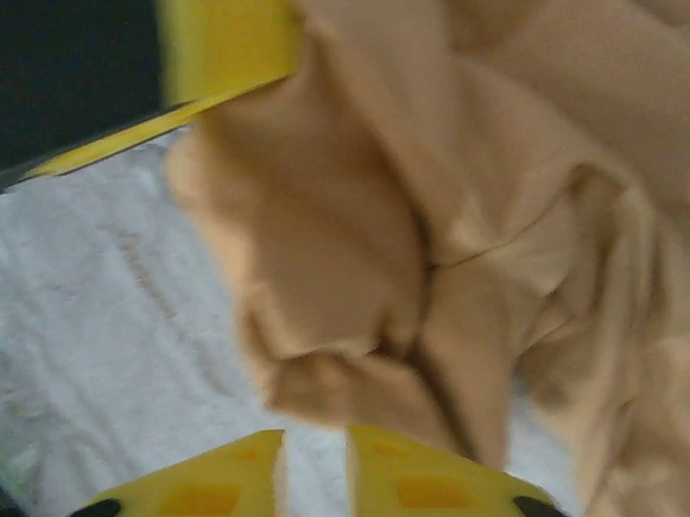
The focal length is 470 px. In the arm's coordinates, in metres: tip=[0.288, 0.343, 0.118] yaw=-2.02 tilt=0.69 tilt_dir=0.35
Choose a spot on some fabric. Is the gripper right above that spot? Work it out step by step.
Fabric: pixel (443, 213)
Where the gripper would land: (393, 402)
Gap right in the image ~ 0.015 m
Gap up in the image ~ 0.052 m
Image right, in the arm's axes = (cos(yaw), sin(yaw)) = (cos(-2.02), sin(-2.02)) = (-0.434, -0.901)
Image up, in the arm's axes = (-sin(yaw), cos(yaw)) = (0.901, -0.434)
Move = gap right * image right + gap up * image up = 0.015 * (-0.434, -0.901) + 0.052 * (0.901, -0.434) = (0.040, -0.036) m
Goal = tip + move = (0.288, 0.343) + (0.040, -0.036) = (0.328, 0.307) m
Distance to move = sqrt(0.040**2 + (-0.036)**2) = 0.054 m
Lined up (within 0.02 m)? 0.054 >= 0.02, so no
